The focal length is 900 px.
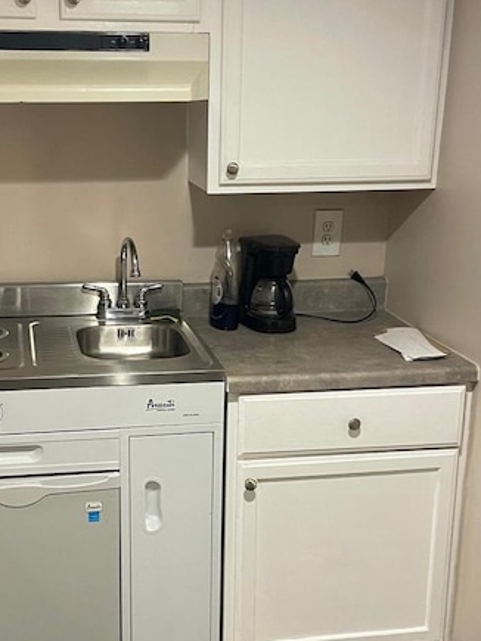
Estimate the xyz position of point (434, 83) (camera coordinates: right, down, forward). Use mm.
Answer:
(512, -628, 2465)

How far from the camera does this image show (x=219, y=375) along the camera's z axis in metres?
2.21

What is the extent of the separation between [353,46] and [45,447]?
1.29 meters

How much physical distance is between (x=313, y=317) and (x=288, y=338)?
0.83 ft

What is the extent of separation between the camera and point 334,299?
9.47 ft

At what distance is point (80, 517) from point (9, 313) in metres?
0.75

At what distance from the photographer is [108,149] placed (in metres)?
2.65

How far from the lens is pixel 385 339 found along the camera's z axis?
2.56 metres

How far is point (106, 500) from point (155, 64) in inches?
43.3

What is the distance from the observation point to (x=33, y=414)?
2.11 meters

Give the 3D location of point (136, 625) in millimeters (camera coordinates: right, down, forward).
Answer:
(-271, 798, 2316)

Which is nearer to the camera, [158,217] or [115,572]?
[115,572]

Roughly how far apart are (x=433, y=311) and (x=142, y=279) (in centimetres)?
85

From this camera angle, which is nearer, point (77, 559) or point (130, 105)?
point (77, 559)

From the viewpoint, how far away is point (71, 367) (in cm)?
219

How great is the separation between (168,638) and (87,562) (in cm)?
33

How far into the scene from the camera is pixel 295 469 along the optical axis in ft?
7.63

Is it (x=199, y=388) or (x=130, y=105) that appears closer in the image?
(x=199, y=388)

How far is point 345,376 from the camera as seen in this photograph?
2298 mm

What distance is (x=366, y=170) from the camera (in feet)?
8.17

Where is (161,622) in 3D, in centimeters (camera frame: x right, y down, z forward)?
(-21, 79, 233)
